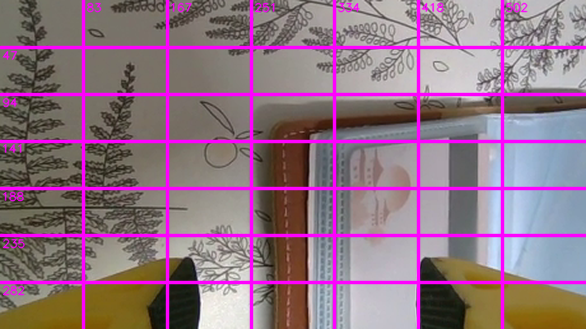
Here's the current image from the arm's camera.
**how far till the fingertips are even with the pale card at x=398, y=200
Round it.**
About 4 cm

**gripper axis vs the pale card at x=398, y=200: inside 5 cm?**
Yes

